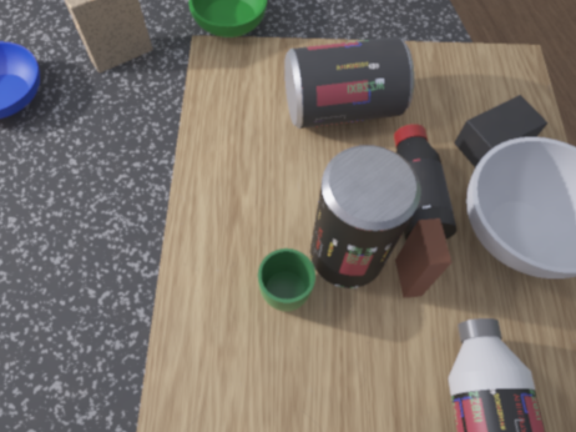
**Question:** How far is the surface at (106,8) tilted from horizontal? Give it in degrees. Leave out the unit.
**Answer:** 90

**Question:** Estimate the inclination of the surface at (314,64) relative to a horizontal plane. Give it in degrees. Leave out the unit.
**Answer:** 9

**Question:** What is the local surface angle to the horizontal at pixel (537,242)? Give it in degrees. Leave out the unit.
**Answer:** 0

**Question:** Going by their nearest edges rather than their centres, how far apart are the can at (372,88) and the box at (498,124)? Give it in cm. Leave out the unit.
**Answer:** 5.3

